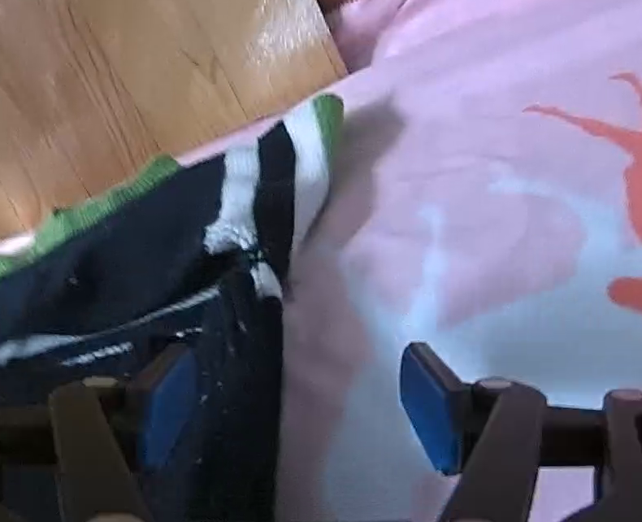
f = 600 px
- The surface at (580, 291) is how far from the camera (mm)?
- approximately 176 mm
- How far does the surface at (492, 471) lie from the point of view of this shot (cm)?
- approximately 7.1 cm
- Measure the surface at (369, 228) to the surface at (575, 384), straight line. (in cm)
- approximately 12.7 cm
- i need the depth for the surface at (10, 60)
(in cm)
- approximately 41.6 cm
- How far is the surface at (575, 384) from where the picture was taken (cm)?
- approximately 15.3 cm
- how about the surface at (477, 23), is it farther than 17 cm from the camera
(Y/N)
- Y
